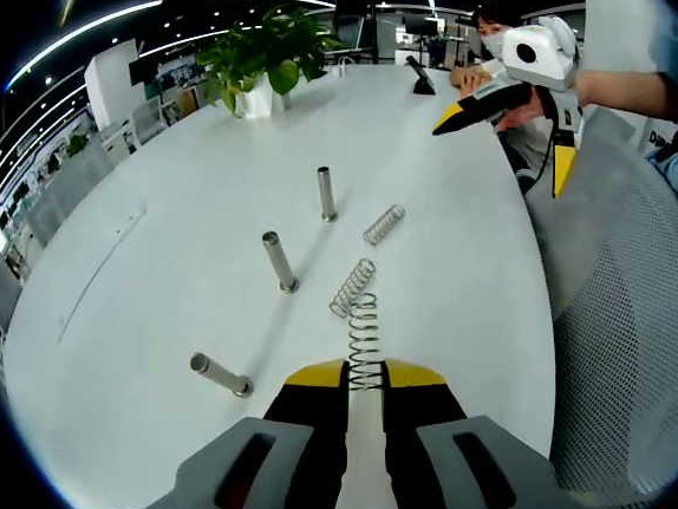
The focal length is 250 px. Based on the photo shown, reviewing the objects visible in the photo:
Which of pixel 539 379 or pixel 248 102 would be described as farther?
pixel 248 102

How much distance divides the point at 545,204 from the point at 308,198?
29.8 cm

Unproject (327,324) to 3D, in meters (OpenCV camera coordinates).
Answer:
(-0.009, 0.054, 0.188)

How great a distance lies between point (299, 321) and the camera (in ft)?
0.626

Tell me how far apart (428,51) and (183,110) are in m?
5.027

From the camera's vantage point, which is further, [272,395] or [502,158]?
[502,158]

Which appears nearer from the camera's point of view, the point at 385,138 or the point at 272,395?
the point at 272,395

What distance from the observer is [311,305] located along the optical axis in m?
0.200

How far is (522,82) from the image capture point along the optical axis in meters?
0.166

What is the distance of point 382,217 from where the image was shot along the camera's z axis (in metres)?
0.243

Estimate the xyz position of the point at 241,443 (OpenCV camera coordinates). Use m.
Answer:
(-0.027, 0.050, 0.049)

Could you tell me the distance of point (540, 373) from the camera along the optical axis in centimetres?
13.0

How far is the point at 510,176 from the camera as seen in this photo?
11.88 inches

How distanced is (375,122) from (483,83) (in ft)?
1.459

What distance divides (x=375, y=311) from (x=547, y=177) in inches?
11.35

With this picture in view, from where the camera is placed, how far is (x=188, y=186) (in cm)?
37.1

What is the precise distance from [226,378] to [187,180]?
0.393m

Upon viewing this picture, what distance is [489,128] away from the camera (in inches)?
17.47

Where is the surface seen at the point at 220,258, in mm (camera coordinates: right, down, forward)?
(-127, 4, 247)

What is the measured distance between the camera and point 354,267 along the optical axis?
22.1cm

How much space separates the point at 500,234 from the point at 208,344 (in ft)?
0.998

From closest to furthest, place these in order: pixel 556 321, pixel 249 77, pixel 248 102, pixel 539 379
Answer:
pixel 539 379
pixel 556 321
pixel 249 77
pixel 248 102

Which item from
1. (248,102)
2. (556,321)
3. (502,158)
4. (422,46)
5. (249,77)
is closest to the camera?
(556,321)
